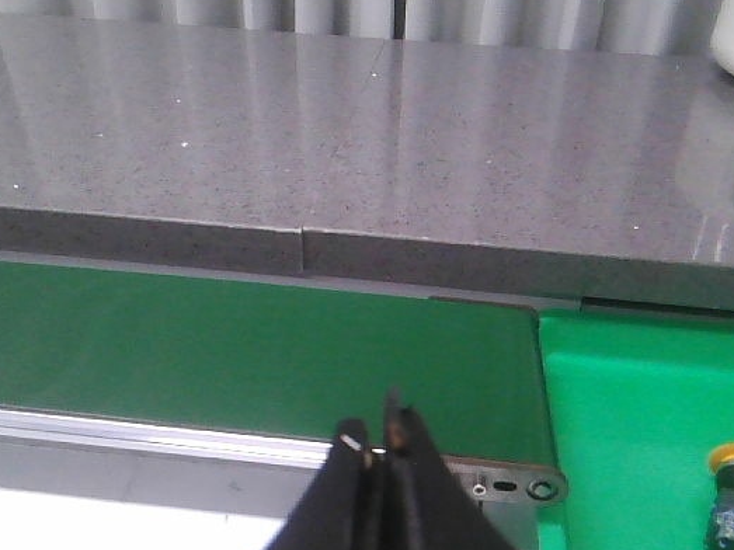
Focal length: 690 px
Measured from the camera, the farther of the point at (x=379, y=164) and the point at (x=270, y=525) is the point at (x=379, y=164).
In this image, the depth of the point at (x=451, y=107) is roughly 800 mm.
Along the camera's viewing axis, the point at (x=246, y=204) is 569 mm out.
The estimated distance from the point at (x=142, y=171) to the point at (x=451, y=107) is 363 mm.
